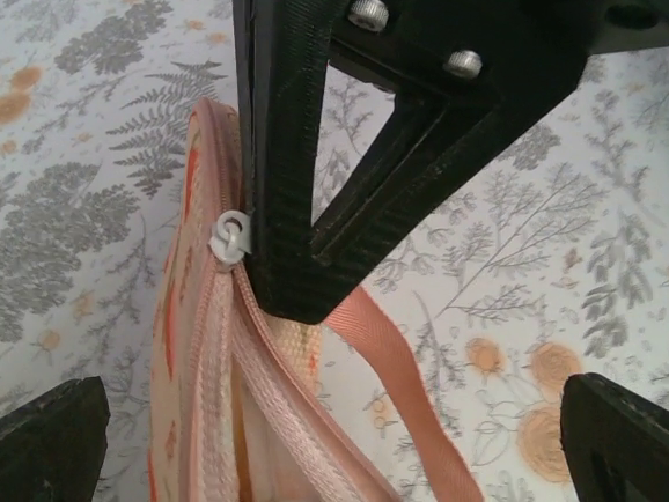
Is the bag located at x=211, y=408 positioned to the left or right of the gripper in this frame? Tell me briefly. Relative to the gripper, the bag located at x=211, y=408 is on the left.
